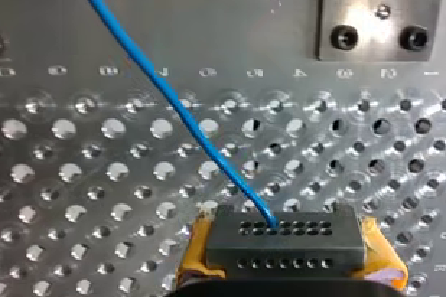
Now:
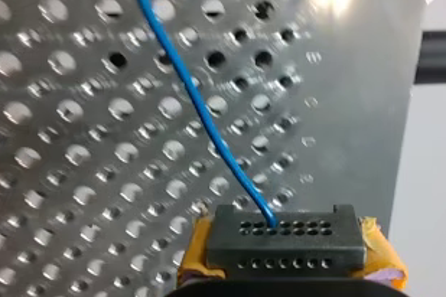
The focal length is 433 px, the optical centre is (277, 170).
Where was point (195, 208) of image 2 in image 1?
hidden
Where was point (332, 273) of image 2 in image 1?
on the gripper
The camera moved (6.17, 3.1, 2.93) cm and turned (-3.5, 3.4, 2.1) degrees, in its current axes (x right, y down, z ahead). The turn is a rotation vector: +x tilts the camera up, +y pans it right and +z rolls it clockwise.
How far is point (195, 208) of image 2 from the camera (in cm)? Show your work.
In image 1: hidden, so can't triangulate
Estimated depth: about 21.1 cm
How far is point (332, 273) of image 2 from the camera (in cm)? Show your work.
In image 1: it moves with the camera, so can't triangulate
Estimated depth: about 11.2 cm
